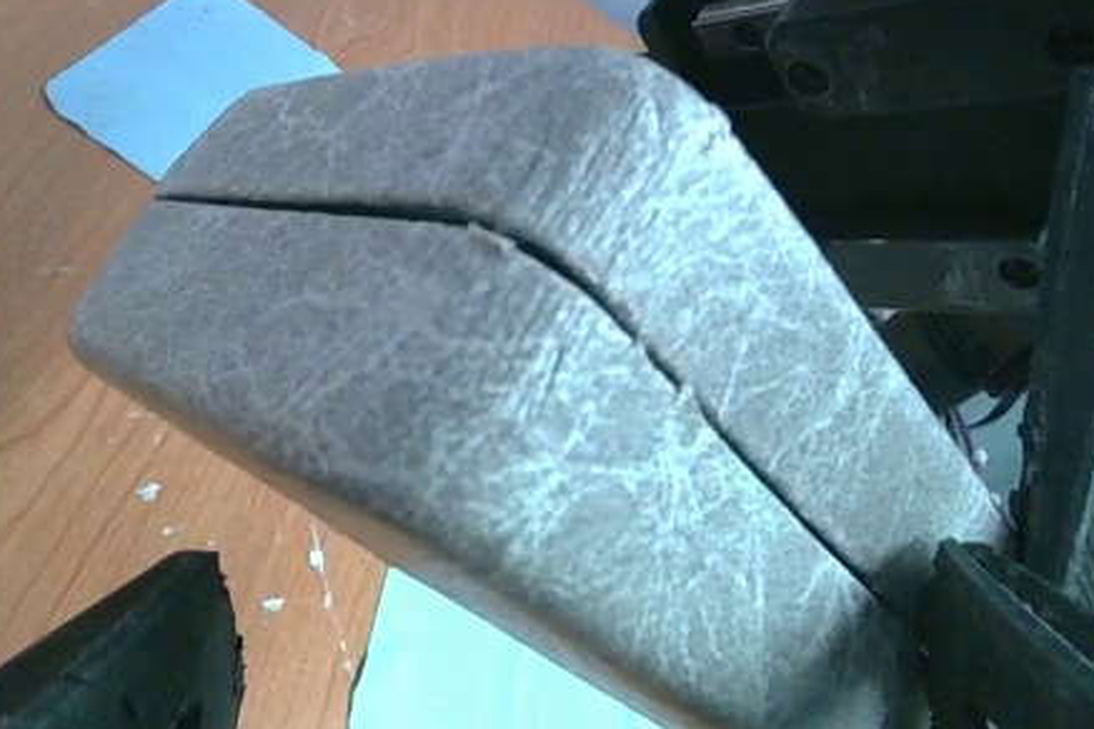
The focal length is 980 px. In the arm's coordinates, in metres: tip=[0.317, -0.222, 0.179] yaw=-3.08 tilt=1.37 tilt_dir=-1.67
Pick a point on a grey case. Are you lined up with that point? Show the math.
Grey case: pixel (494, 301)
Spot straight below the gripper: (573, 612)
Gap right in the picture ≈ -0.030 m
Gap up in the picture ≈ -0.002 m
Picture right, in the arm's axes = (cos(yaw), sin(yaw)) = (cos(-3.08), sin(-3.08)) = (-0.998, -0.062)
Picture up, in the arm's axes = (-sin(yaw), cos(yaw)) = (0.062, -0.998)
Move = gap right * picture right + gap up * picture up = -0.030 * (-0.998, -0.062) + (-0.002) * (0.062, -0.998) = (0.030, 0.004) m
Goal = tip + move = (0.317, -0.222) + (0.030, 0.004) = (0.347, -0.218) m
Distance to move = sqrt(0.030^2 + 0.004^2) = 0.030 m
Lined up (within 0.02 m)? 0.030 >= 0.02, so no
